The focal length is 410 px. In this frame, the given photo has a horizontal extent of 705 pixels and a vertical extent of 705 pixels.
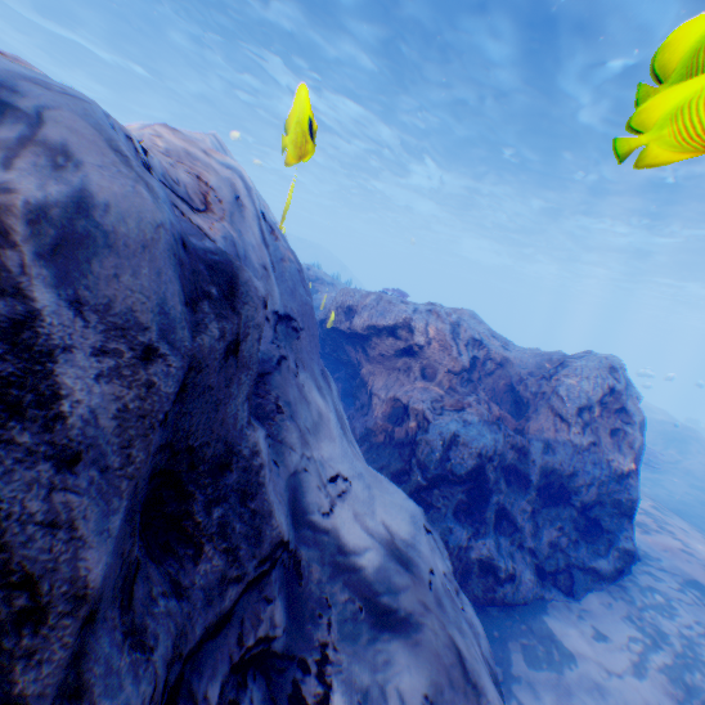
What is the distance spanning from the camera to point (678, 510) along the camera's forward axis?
1190 cm

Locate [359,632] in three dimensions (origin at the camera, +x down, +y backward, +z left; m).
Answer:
(1.75, -2.59, -0.05)

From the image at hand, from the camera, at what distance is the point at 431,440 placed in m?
5.26

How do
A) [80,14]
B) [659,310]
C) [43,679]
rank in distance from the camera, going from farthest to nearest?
1. [659,310]
2. [80,14]
3. [43,679]

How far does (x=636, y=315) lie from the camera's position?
230 feet

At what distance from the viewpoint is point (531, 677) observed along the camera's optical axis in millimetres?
4210

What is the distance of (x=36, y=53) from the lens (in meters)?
29.9

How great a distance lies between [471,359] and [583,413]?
6.10 feet

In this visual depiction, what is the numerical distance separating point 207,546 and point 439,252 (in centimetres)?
6956

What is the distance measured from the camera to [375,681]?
7.83 feet

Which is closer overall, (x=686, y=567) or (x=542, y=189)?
(x=686, y=567)

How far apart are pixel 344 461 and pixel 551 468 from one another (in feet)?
11.9

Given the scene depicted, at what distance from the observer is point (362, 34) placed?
15711mm

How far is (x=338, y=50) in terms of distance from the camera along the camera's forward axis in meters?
17.3

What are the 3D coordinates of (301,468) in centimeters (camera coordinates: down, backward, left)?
(86, -303, 37)

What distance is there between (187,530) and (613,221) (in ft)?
109

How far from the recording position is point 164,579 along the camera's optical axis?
1.80m

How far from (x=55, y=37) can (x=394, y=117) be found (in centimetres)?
2235

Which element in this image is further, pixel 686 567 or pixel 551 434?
pixel 686 567

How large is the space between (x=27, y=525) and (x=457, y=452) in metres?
4.76

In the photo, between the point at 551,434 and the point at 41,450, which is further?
the point at 551,434

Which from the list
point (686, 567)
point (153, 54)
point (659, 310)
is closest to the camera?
point (686, 567)

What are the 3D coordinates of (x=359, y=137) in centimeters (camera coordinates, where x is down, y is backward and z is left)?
(-1397, -2660, -47)
